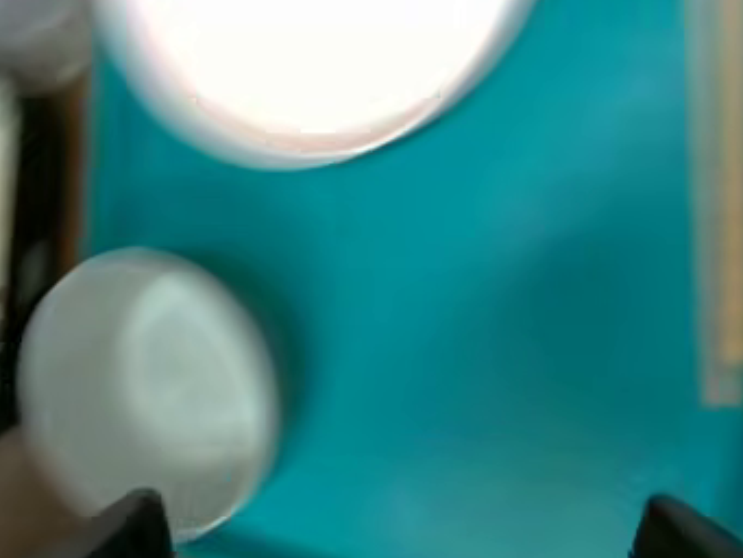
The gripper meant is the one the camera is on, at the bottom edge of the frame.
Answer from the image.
Query: Which way to the white bowl at (147, 375) from the tool tip, left or right?
A: left
B: right
Result: A
Query: fingertips to the white bowl at (147, 375), forward component along the gripper's axis only?
A: 14 cm
B: 10 cm
C: 33 cm
D: 22 cm
Result: D
